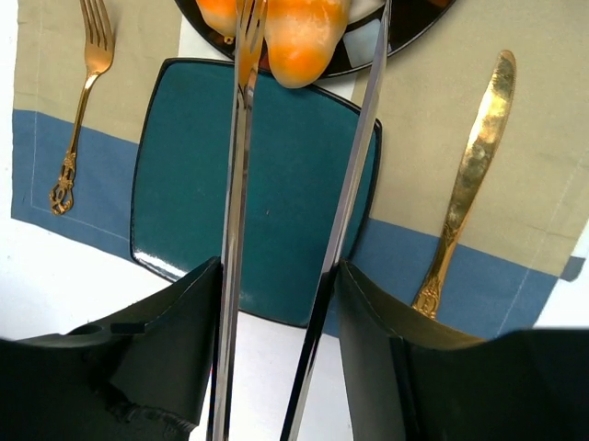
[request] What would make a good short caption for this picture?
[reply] Gripper over a table setting
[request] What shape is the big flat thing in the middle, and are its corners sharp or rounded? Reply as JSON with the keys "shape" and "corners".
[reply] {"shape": "square", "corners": "rounded"}
[request] Could you work out the distance between the surface at column 317, row 97 and the square teal plate @ column 184, row 184 (inches)?
[reply] That's roughly 4.9 in.
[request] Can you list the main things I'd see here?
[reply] There is a gold fork, a gold knife, a teal plate, a beige and blue cloth, a dark dish with orange objects in it, and a gripper with black and metallic parts.
[request] What depth would a depth sensor at the camera report for the surface at column 398, row 229 (inches)?
[reply] Somewhere near 10.7 in.
[request] In terms of depth, which comes first from the camera: the surface at column 317, row 97 or the square teal plate @ column 184, row 184?
[reply] The closer one is the surface at column 317, row 97.
[request] Check whether the surface at column 330, row 114 lies at a greater depth than the surface at column 110, row 69.
[reply] No
